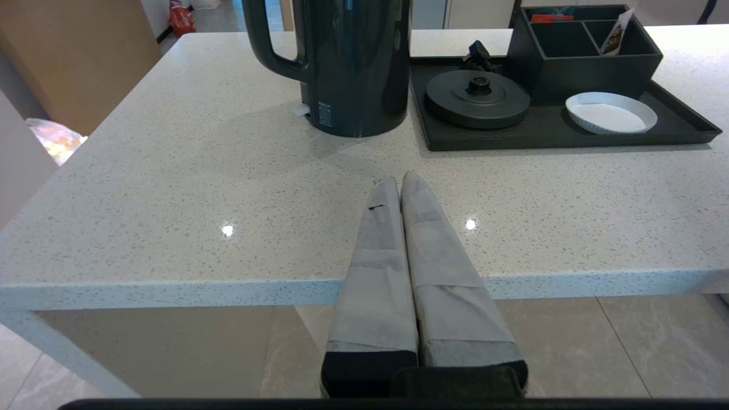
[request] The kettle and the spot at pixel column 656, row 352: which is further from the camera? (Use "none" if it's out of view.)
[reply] spot at pixel column 656, row 352
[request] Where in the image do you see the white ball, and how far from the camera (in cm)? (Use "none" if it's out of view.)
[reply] none
